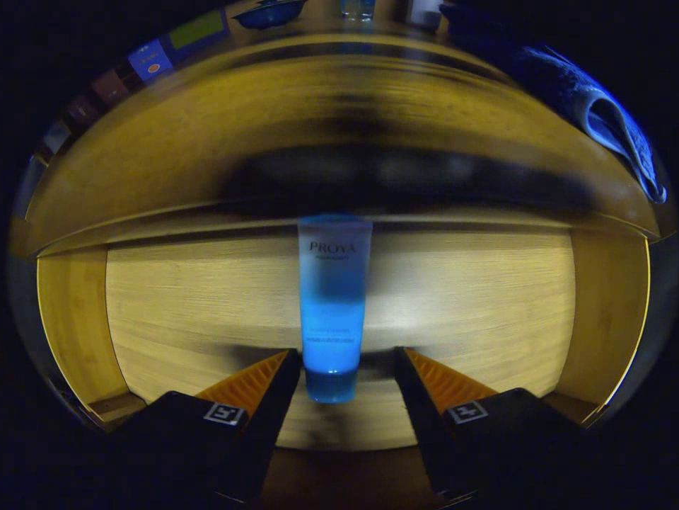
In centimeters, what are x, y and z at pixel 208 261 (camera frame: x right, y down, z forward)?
(-8.7, 0.4, 13.6)

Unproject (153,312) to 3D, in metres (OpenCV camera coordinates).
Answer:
(-0.149, 0.050, 0.133)

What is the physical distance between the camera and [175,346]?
0.426 feet

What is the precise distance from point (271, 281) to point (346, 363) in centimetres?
6.9

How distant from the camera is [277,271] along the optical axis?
0.443ft

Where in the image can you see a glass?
(356, 8)

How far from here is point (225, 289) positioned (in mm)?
135

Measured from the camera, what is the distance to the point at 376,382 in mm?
124

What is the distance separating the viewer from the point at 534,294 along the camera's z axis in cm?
12.3

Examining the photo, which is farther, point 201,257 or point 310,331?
point 201,257

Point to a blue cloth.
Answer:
[597,107]

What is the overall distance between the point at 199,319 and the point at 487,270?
19.4cm

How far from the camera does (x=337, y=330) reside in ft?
0.333

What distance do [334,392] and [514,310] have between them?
134 mm

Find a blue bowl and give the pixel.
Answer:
[272,13]

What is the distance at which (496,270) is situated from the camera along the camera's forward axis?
0.123 m

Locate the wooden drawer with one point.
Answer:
(75, 318)

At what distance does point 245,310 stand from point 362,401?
10.3 centimetres

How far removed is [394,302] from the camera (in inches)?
4.90

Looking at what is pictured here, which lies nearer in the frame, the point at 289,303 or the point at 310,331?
the point at 310,331
